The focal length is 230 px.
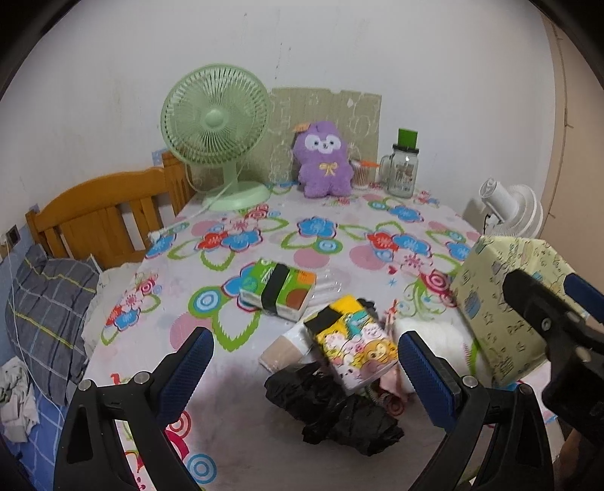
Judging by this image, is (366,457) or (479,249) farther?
(479,249)

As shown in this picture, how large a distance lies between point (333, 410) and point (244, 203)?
45.5cm

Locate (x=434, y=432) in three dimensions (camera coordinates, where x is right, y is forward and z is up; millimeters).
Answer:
(113, 138, -147)

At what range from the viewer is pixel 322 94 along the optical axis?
509 mm

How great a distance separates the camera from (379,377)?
159 mm

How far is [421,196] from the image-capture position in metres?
0.585

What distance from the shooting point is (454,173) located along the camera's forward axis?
0.672 m

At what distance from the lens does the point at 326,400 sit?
151 millimetres

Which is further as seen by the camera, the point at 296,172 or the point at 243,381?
the point at 296,172

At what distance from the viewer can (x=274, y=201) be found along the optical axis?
0.526 m

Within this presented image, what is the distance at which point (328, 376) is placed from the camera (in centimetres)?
17.0

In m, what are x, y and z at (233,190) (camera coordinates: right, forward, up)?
(-0.170, 0.518, 0.176)

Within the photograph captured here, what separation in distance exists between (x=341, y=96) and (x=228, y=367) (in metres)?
0.667

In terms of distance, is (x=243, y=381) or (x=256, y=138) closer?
(x=243, y=381)

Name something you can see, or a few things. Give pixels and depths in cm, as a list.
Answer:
- purple plush [322, 164]: 51.2 cm

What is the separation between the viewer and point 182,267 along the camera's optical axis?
1.072 ft

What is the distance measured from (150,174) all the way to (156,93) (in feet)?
0.821

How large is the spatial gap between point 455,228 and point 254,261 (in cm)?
43.0
